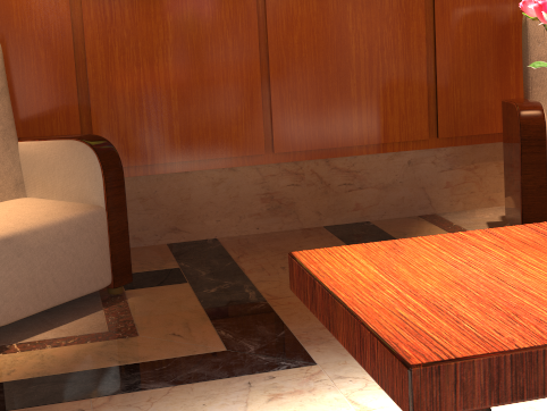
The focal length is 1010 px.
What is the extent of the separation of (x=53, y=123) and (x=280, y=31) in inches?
41.9

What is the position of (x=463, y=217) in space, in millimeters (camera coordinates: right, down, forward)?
(897, 56, 4720)

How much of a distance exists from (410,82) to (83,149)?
5.49 feet

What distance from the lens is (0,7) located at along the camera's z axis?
4165 mm

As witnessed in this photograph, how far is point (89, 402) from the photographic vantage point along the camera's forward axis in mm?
2813

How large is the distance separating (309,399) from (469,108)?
2372mm

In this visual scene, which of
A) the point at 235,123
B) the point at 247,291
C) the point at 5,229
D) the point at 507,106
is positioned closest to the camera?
the point at 5,229

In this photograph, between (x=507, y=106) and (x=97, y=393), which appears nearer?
(x=97, y=393)

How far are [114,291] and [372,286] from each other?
2069 mm

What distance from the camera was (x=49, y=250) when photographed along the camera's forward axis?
3.46 metres

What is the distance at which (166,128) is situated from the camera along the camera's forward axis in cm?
442

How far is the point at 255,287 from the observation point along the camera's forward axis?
12.4 ft

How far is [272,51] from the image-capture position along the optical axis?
14.6ft

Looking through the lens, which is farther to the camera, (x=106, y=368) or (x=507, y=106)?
(x=507, y=106)

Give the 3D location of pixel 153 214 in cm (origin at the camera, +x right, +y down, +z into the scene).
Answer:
(-53, 4, 452)

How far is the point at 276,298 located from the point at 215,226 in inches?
39.7

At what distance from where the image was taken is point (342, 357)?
303cm

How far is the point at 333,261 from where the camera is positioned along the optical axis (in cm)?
206

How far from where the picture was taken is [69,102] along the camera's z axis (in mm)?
4302

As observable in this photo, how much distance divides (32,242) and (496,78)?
240 centimetres

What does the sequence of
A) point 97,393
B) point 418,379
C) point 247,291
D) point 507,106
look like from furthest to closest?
1. point 507,106
2. point 247,291
3. point 97,393
4. point 418,379

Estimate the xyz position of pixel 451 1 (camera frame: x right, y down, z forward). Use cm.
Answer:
(83, -95, 460)

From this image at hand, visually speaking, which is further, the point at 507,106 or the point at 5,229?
the point at 507,106
